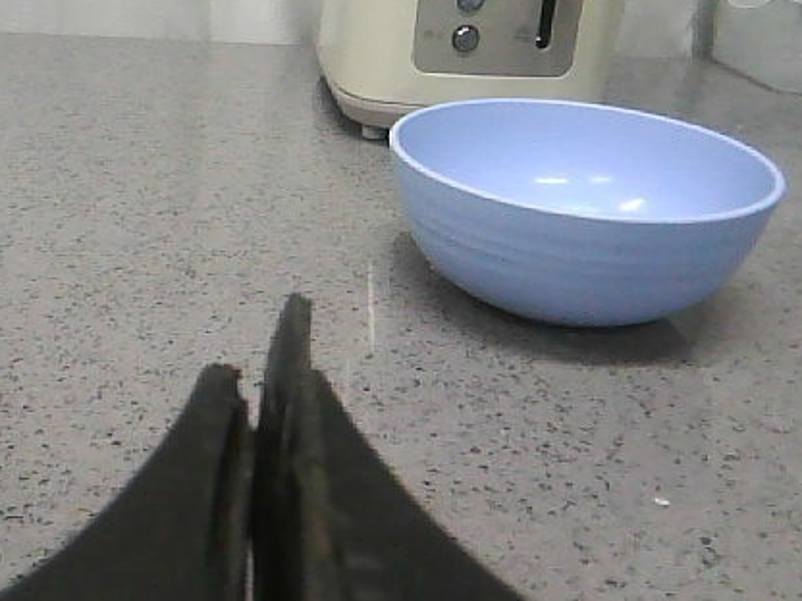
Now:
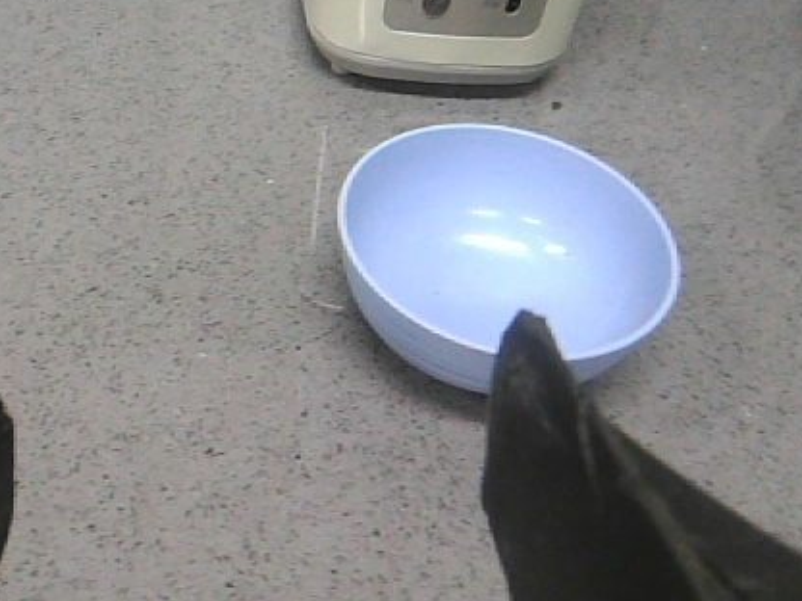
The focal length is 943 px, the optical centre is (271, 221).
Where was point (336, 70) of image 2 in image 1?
[367, 134]
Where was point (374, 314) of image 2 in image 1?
[443, 230]
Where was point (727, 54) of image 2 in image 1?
[765, 130]
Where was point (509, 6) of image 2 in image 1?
[540, 41]
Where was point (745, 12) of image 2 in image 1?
[771, 107]
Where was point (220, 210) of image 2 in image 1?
[257, 218]
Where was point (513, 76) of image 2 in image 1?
hidden
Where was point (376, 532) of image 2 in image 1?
[475, 450]
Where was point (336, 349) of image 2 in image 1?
[398, 310]
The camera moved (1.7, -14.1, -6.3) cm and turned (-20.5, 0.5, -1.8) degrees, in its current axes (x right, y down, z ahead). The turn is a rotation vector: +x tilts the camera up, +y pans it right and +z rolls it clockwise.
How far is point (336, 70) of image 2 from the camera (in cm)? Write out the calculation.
Same point in image 1: (367, 134)
Lens distortion: small
With the camera's turn undone = (367, 134) rotated by (20.5, -0.5, 1.8) degrees = (377, -230)
Disparity in y = -230 - 70 = -300 px
Pixels from centre = -230 - 221 = -451 px
Depth = (focal length · move down - pixels from centre · move ahead) / disparity = (943 · (-14.1) - (-451) · (-6.3)) / (-300) = (-13296.3 - 2841.3) / (-300) = -16137.6 / (-300) = 53.8 cm
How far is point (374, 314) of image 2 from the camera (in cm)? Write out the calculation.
Same point in image 1: (443, 230)
Lens distortion: small
With the camera's turn undone = (443, 230) rotated by (20.5, -0.5, 1.8) degrees = (450, -115)
Disparity in y = -115 - 314 = -429 px
Pixels from centre = -115 - 221 = -336 px
Depth = (focal length · move down - pixels from centre · move ahead) / disparity = (943 · (-14.1) - (-336) · (-6.3)) / (-429) = (-13296.3 - 2116.8) / (-429) = -15413.1 / (-429) = 35.9 cm
